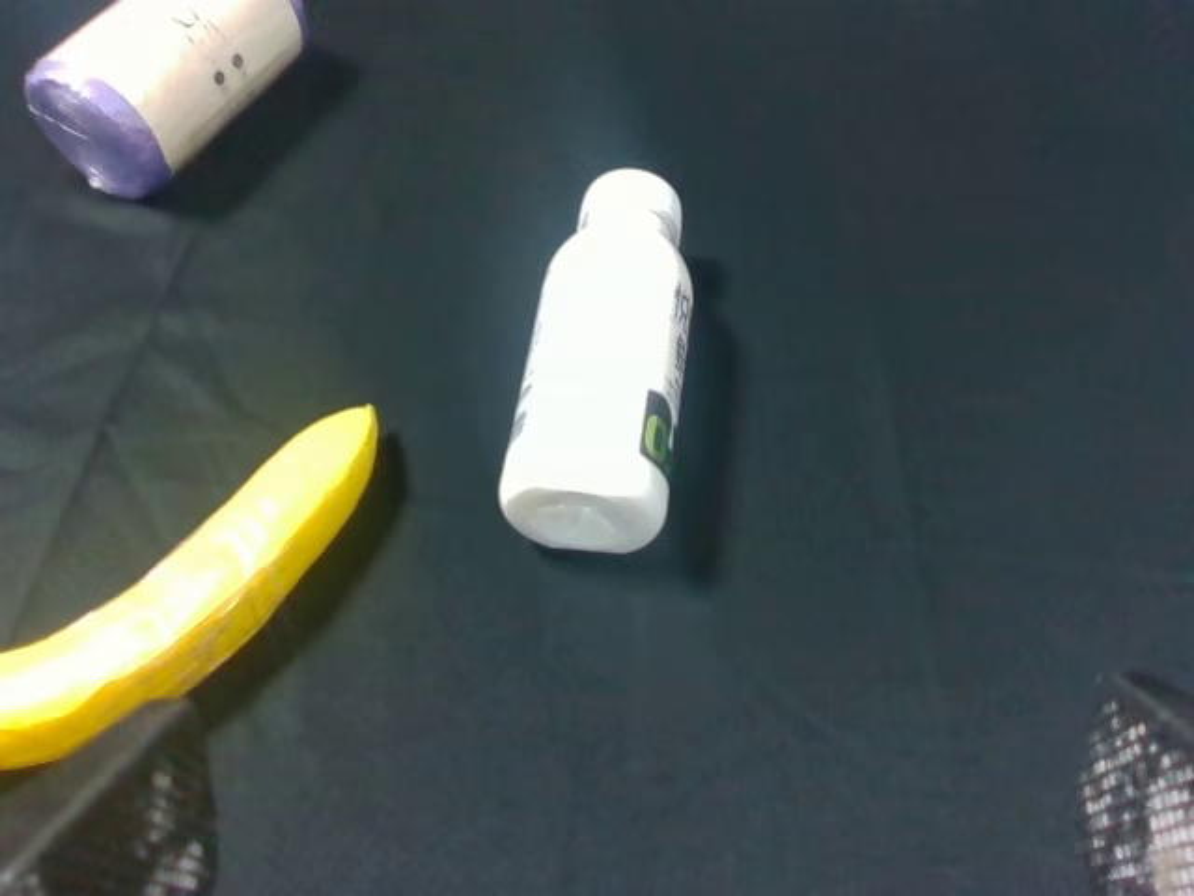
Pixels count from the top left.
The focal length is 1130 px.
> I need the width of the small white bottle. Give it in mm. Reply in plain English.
A gripper closing on the small white bottle needs an opening of about 58mm.
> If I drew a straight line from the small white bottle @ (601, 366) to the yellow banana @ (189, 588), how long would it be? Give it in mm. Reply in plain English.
The straight-line distance between the small white bottle and the yellow banana is 153mm.
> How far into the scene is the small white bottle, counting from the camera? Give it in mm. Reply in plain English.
The camera sees the small white bottle at a depth of 398mm.
